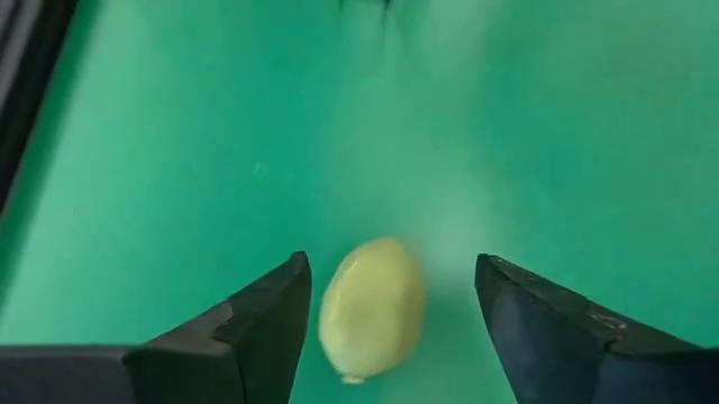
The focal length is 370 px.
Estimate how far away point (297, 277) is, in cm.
8.7
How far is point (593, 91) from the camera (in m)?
0.21
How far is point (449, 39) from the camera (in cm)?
20.9
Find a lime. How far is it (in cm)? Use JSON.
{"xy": [371, 309], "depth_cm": 14.2}
